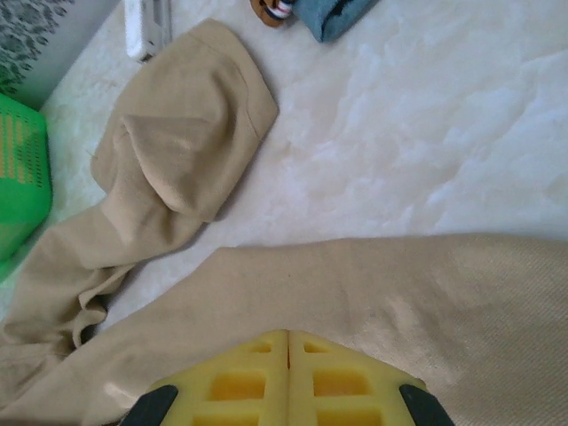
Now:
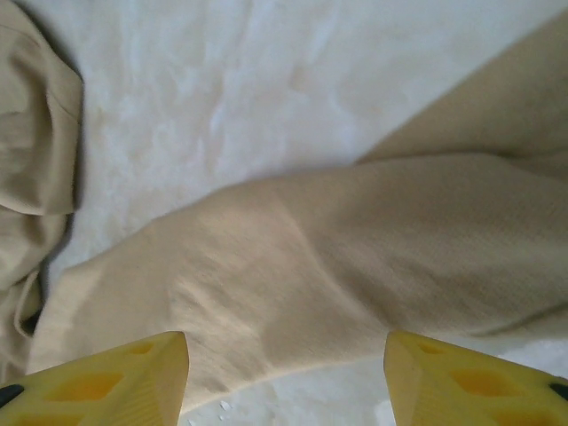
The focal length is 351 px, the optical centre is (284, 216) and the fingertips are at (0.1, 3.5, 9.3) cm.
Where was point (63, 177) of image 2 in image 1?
[225, 189]
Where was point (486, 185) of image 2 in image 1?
out of view
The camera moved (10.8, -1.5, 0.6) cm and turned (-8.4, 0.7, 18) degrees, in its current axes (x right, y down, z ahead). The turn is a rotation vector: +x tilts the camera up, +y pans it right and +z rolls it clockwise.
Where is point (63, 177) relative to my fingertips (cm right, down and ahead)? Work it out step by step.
Same point in image 1: (225, 189)
Lens distortion: small
Corrected for the turn = (225, 189) rotated by (8.4, -0.7, -18) degrees = (206, 158)
Shift in x = 206 - 63 = 143 px
Pixels from centre = 206 - 284 = -78 px
Depth = (focal length × move right - pixels from centre × move ahead) / shift = (351 × 10.8 - (-78) × 0.6) / 143 = (3790.8 - (-46.8)) / 143 = 3837.6 / 143 = 26.8 cm
Right of the camera ≈ -17.1 cm
Down from the camera ≈ -3.0 cm
Offset = (right, down, depth) - fingertips = (-17.1, -3.0, 26.8) - (0.1, 3.5, 9.3) = (-17.2, -6.5, 17.5) cm
If I closed now, would that point be between the fingertips? no
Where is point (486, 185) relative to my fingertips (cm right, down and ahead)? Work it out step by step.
Same point in image 1: out of view, so can't triangulate
Depth by eye ≈ 10.1 cm
Right of the camera = (x - centre x) × depth / focal length = (486 - 284) × 10.1 / 351 = 5.8 cm
Down from the camera = (y - centre y) × depth / focal length = (185 - 216) × 10.1 / 351 = -0.9 cm
Offset = (right, down, depth) - fingertips = (5.8, -0.9, 10.1) - (0.1, 3.5, 9.3) = (5.7, -4.4, 0.8) cm
If I closed now, would that point be between the fingertips? no
